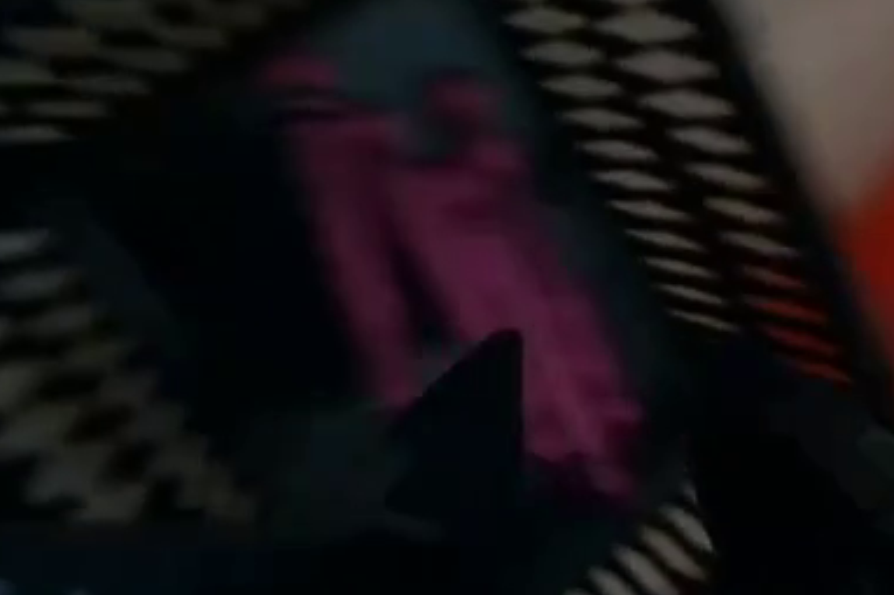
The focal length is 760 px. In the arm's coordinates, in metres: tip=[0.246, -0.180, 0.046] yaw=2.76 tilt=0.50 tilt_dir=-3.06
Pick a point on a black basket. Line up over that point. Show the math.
Black basket: at (372, 243)
Where the gripper would land: (484, 291)
Gap right in the image ~ -0.022 m
Gap up in the image ~ 0.011 m
Image right, in the arm's axes = (cos(yaw), sin(yaw)) = (cos(2.76), sin(2.76)) = (-0.928, 0.372)
Image up, in the arm's axes = (-sin(yaw), cos(yaw)) = (-0.372, -0.928)
Move = gap right * image right + gap up * image up = -0.022 * (-0.928, 0.372) + 0.011 * (-0.372, -0.928) = (0.016, -0.018) m
Goal = tip + move = (0.246, -0.180) + (0.016, -0.018) = (0.262, -0.198) m
Length of the move = sqrt(0.016**2 + (-0.018)**2) = 0.024 m
Lined up before the move (within 0.02 m)? 0.024 >= 0.02, so no
